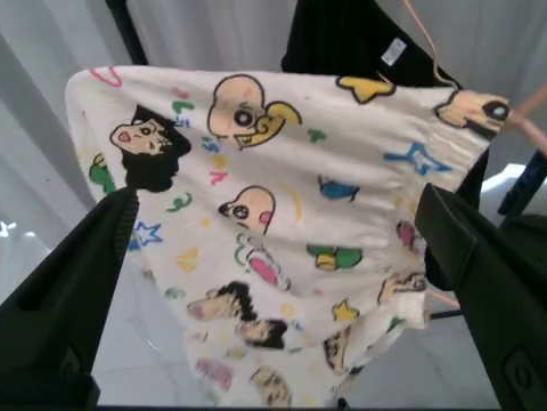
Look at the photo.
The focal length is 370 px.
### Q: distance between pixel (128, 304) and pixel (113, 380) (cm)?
about 25.0cm

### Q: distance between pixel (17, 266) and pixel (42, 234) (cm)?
about 15.9cm

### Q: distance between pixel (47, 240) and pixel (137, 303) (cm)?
about 51.5cm

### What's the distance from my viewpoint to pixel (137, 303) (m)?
about 1.279m

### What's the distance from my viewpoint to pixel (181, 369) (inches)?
about 45.3in

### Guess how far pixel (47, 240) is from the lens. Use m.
about 1.447m

